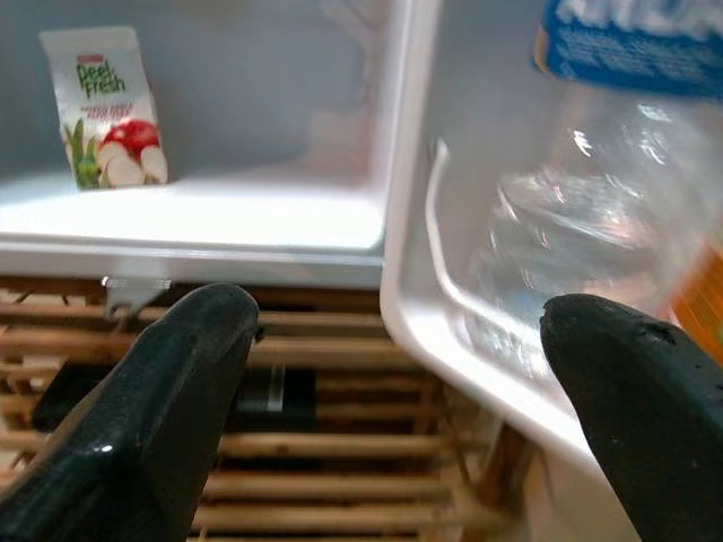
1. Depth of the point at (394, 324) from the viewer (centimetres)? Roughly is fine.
19 centimetres
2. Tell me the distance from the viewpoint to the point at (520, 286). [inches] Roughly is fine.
6 inches
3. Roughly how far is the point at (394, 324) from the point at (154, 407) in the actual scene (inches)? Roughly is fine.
5 inches
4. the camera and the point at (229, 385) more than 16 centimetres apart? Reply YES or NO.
NO
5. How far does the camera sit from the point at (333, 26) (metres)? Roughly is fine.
0.42 metres
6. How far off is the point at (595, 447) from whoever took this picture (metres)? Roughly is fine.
0.08 metres
